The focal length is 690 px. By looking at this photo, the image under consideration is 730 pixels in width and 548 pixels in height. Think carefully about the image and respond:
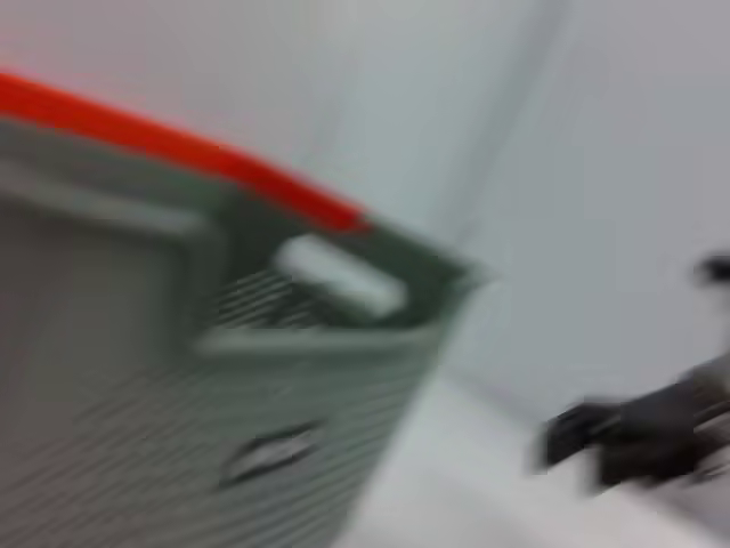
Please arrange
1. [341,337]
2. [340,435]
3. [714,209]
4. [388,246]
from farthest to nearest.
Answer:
[714,209], [388,246], [340,435], [341,337]

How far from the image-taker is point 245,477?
30.0cm

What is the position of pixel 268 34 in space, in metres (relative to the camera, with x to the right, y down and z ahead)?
(-0.069, -0.189, 0.543)

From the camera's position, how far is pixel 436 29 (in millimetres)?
705

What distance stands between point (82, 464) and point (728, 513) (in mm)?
838

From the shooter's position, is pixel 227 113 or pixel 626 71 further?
pixel 626 71

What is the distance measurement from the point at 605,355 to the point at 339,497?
23.28 inches

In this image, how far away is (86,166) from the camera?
46.0 cm

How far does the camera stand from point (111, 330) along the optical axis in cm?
20.9

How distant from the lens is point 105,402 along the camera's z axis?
0.22 meters

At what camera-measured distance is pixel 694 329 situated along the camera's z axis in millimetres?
847

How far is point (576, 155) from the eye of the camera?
2.988 ft

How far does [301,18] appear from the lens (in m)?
0.56

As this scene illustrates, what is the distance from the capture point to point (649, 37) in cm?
87.1

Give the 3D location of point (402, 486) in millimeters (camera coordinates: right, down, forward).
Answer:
(37, 175, 585)

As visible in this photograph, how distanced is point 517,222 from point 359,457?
61.5 centimetres

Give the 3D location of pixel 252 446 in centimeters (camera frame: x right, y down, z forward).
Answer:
(-4.4, 7.1, 29.3)

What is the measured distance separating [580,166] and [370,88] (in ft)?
1.21

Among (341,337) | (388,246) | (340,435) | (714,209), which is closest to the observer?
(341,337)

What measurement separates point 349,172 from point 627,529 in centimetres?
45.9

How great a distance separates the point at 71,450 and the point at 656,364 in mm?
794

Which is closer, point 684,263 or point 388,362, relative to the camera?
point 388,362
